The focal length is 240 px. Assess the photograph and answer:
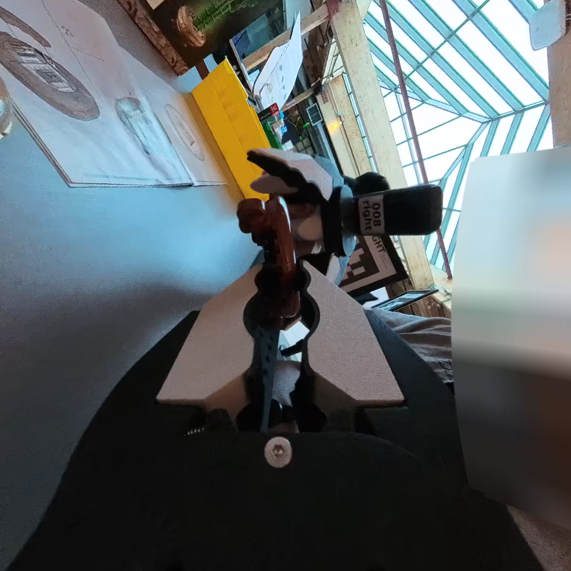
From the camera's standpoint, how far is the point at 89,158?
0.597ft

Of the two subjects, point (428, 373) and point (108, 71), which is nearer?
point (428, 373)

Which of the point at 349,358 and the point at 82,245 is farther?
the point at 82,245

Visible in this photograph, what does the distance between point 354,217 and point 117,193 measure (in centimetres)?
22.8

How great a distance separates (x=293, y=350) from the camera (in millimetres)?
467

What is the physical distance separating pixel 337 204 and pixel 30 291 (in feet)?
0.72

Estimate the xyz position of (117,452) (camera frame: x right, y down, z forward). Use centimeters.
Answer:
(-3.8, 3.8, 5.4)

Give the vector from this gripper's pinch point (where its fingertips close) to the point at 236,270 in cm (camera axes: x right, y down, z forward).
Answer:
(-7.5, -0.9, 21.6)

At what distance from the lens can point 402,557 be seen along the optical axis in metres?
0.04

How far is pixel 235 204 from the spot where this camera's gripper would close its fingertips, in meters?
0.40

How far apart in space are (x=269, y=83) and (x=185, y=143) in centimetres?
121.3

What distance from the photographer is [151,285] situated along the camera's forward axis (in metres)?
0.19

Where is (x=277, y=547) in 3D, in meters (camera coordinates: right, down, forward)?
(-0.001, 0.042, 0.039)

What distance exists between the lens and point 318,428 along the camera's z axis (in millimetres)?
271

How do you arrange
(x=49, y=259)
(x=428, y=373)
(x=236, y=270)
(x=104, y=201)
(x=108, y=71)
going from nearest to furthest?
(x=428, y=373) → (x=49, y=259) → (x=104, y=201) → (x=108, y=71) → (x=236, y=270)

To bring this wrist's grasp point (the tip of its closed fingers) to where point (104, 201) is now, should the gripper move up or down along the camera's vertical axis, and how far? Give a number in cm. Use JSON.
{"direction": "up", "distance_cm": 4.9}

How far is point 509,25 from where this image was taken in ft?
13.81

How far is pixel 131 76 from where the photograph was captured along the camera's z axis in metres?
0.28

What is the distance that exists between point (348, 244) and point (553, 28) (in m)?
2.86

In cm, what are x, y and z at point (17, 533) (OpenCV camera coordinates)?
(-9.4, 8.7, 8.4)

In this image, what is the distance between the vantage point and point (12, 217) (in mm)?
121

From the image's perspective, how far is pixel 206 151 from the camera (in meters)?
0.46

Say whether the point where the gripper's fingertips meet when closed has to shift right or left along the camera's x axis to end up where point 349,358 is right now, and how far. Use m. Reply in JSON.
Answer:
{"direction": "right", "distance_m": 0.021}

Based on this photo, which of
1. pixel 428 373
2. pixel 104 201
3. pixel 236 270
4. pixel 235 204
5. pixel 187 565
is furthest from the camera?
pixel 235 204

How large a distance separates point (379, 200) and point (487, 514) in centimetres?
24.7

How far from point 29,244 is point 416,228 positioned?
0.921ft

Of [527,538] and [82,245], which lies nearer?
[82,245]
